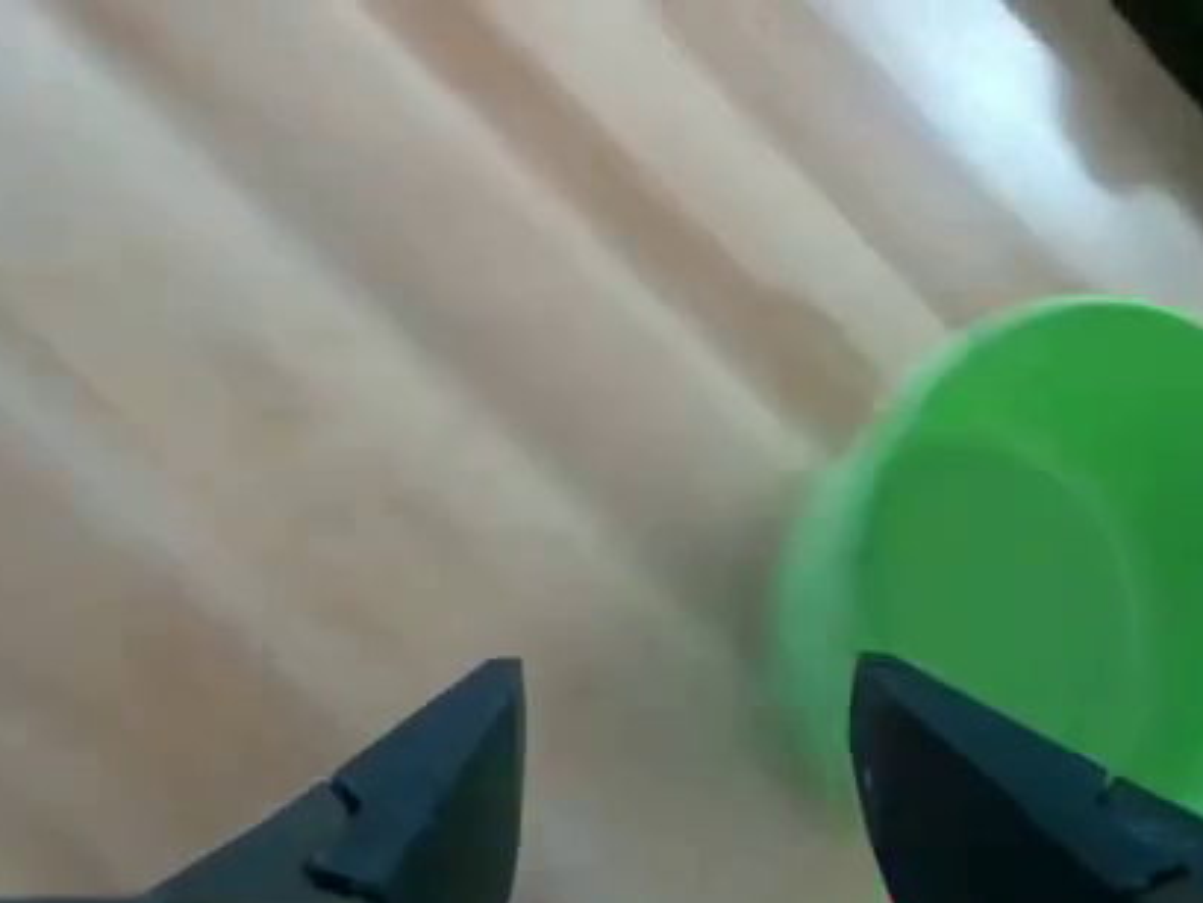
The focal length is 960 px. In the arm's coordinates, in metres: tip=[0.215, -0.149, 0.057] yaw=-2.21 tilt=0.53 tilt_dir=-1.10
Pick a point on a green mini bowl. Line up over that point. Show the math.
Green mini bowl: pixel (1083, 533)
Spot straight below the gripper: (569, 672)
Gap right in the image ≈ 0.113 m
Gap up in the image ≈ 0.029 m
Image right, in the arm's axes = (cos(yaw), sin(yaw)) = (cos(-2.21), sin(-2.21)) = (-0.597, -0.803)
Image up, in the arm's axes = (-sin(yaw), cos(yaw)) = (0.803, -0.597)
Move = gap right × image right + gap up × image up = 0.113 × (-0.597, -0.803) + 0.029 × (0.803, -0.597) = (-0.044, -0.108) m
Goal = tip + move = (0.215, -0.149) + (-0.044, -0.108) = (0.171, -0.257) m
Distance to move = √((-0.044)² + (-0.108)²) = 0.117 m
Lined up to begin with (within 0.02 m)? 0.117 ≥ 0.02, so no
